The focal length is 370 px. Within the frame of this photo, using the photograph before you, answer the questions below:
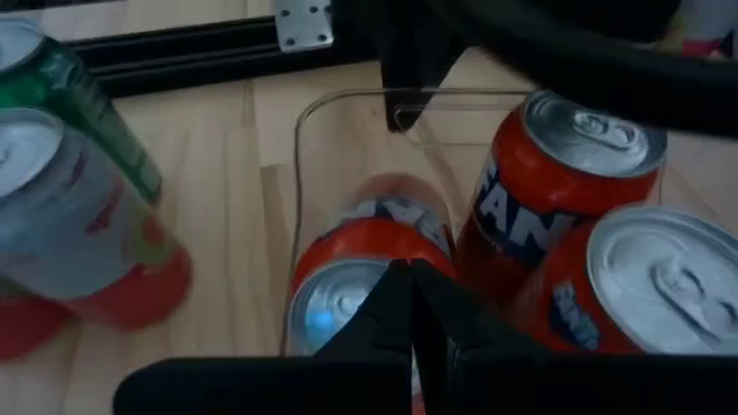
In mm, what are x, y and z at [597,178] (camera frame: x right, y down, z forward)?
(82, -12, 134)

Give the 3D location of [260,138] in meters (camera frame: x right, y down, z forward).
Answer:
(-0.093, -0.060, 0.312)

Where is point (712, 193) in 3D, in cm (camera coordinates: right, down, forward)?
(25.5, -1.4, 27.7)

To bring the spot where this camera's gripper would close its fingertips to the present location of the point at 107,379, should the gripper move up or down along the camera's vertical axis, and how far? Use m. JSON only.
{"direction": "down", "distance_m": 0.076}

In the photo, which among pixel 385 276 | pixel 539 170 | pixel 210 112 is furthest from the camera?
pixel 210 112

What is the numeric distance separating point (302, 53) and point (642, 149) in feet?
0.984

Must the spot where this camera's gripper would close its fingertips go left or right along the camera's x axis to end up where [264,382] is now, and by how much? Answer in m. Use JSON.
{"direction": "left", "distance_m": 0.020}

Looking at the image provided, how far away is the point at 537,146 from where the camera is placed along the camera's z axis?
0.141 metres

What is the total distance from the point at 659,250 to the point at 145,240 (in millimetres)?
219

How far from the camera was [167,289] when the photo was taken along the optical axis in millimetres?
218

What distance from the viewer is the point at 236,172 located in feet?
0.957

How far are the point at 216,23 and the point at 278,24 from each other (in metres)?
0.066

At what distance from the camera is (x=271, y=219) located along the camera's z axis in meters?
0.267

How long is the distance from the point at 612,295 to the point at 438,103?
260 millimetres

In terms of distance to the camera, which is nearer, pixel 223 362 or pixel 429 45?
pixel 223 362

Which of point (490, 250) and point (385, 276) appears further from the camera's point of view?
point (490, 250)

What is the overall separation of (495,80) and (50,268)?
35.3cm

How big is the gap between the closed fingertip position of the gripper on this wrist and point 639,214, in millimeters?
77

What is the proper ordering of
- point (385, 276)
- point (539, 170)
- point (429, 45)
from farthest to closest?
point (429, 45) → point (539, 170) → point (385, 276)

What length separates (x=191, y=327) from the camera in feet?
0.737

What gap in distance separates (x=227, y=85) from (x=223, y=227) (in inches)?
6.29

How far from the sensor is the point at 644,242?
11.2 cm

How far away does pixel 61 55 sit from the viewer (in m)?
0.195

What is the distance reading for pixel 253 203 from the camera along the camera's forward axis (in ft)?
0.903

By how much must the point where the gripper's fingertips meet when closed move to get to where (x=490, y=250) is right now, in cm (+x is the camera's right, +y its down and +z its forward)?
(4.7, 0.0, 7.0)

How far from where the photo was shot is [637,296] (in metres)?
0.104

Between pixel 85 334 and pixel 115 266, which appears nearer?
pixel 115 266
